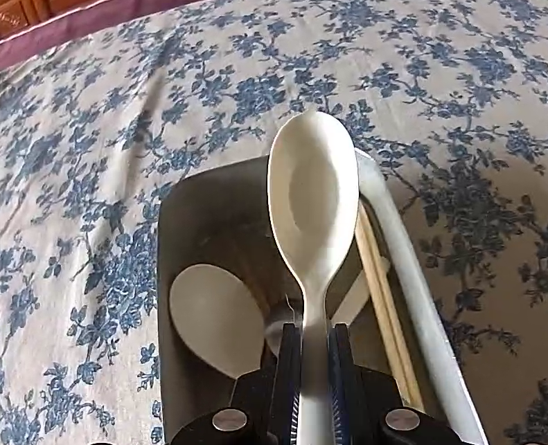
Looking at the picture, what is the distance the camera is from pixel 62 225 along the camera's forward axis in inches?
12.41

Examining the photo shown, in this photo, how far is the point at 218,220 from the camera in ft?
0.864

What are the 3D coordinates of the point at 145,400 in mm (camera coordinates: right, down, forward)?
(-75, 100, 219)

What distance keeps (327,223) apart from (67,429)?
200 millimetres

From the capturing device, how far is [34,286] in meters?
0.284

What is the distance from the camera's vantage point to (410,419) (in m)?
0.072

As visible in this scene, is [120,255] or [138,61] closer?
[120,255]

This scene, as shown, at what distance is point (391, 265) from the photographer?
237 millimetres

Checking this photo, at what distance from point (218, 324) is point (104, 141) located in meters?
0.247

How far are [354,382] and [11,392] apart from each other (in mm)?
256

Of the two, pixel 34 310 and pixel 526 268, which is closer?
pixel 526 268

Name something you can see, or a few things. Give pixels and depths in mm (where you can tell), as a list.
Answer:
- smooth white spoon (312, 239): 145 mm
- chopsticks (385, 308): 214 mm
- grey box (437, 356)

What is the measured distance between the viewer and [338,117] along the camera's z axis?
0.340 meters

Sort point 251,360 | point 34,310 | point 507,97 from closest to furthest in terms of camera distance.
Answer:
point 251,360 → point 34,310 → point 507,97

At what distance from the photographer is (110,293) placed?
0.882ft

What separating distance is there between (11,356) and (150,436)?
12.7 cm

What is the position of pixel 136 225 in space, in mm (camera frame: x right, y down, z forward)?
(-101, 2, 302)

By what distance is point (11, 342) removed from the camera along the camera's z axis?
0.256m
